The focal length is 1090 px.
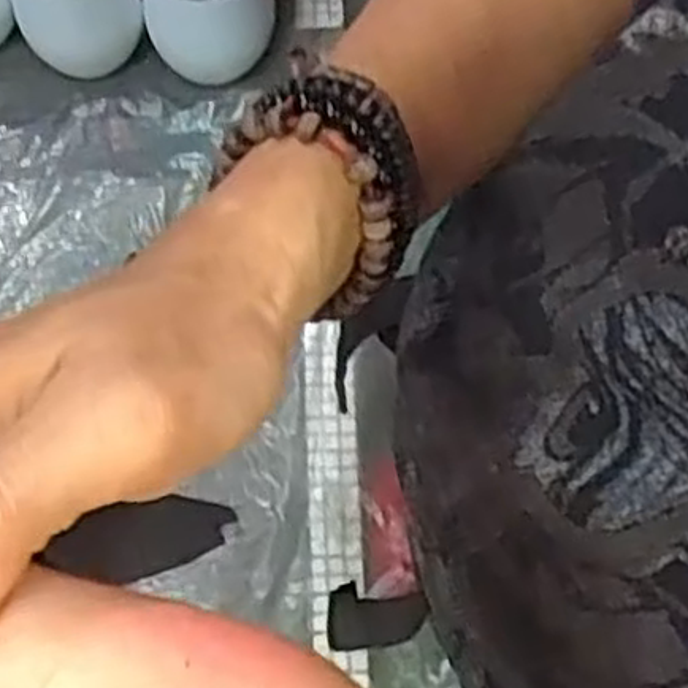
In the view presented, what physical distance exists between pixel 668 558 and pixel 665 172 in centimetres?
9.4

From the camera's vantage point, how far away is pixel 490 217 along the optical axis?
40.1 cm

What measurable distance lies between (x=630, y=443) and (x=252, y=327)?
0.116 m

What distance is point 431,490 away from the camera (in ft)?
1.335

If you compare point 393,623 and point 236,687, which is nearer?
point 236,687

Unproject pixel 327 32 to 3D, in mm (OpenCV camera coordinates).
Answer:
(-12, -221, 751)

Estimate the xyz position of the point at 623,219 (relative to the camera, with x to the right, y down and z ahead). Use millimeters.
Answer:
(77, -35, 307)

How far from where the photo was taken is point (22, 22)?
677 millimetres

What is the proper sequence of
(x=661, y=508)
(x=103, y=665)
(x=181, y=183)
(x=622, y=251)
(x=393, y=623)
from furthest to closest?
(x=181, y=183) → (x=393, y=623) → (x=622, y=251) → (x=661, y=508) → (x=103, y=665)

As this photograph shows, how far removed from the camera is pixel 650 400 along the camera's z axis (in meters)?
0.292

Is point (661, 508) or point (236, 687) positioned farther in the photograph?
point (661, 508)

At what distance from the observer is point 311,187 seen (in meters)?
0.270

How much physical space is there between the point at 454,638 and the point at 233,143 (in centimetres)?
20.5

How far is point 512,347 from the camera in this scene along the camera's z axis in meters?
0.370

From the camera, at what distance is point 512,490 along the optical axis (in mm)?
332

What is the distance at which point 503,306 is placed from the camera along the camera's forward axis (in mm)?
381

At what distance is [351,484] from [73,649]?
0.444 metres

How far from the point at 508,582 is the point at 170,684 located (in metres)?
0.186

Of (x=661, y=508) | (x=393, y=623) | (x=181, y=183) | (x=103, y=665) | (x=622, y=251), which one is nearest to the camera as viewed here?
(x=103, y=665)

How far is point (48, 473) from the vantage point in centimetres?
19.5

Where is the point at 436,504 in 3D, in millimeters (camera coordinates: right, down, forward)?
(33, 57, 404)

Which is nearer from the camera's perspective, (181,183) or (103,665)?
(103,665)

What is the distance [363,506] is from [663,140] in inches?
15.09
